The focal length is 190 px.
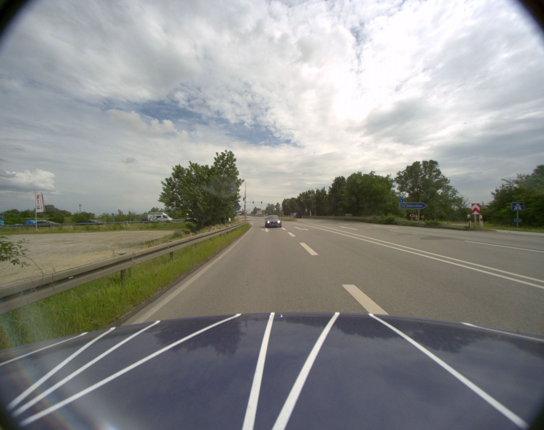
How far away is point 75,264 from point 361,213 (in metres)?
36.8

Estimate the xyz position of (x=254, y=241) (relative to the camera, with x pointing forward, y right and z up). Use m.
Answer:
(11.89, -1.16, -1.53)

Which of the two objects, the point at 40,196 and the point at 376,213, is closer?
the point at 376,213

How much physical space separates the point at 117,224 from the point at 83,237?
56.0 ft

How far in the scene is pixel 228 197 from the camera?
19.8 m

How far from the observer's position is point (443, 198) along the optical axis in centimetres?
5223

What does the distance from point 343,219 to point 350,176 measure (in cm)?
802

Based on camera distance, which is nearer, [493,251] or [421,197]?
[493,251]

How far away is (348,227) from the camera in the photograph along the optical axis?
2015 centimetres

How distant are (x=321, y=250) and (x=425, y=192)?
210ft

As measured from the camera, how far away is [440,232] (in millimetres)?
13306

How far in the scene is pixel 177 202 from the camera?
70.4 ft

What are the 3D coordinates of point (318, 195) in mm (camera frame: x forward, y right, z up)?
(53624, 12697, 6142)

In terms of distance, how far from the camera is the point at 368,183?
28.3 metres

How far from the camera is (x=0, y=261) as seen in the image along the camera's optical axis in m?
1.92

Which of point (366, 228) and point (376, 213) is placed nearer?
point (366, 228)

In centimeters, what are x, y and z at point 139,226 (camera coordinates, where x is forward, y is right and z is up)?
(4236, -2966, -205)

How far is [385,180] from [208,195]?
80.2 ft

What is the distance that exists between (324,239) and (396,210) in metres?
20.2

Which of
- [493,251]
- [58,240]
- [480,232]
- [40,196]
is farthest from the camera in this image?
[40,196]

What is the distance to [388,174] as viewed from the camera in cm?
2976

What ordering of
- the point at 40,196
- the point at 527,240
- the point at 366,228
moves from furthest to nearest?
the point at 40,196 → the point at 366,228 → the point at 527,240

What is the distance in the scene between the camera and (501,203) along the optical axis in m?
33.1
